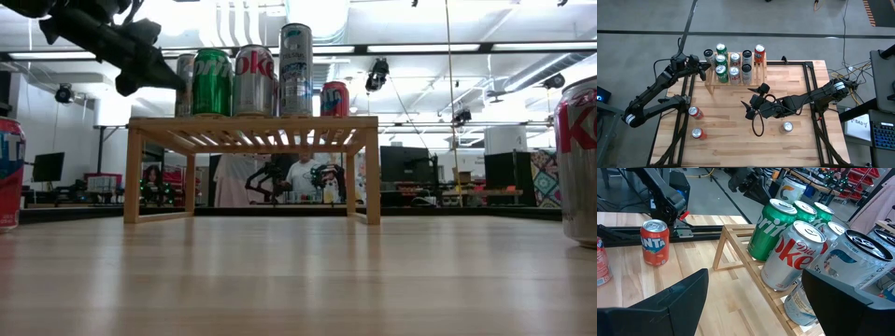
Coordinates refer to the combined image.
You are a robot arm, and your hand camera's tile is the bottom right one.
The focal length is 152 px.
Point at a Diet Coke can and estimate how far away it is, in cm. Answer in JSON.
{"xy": [794, 252], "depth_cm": 22.4}
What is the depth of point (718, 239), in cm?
60.7
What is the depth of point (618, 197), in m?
1.753
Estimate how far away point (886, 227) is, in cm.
204.4
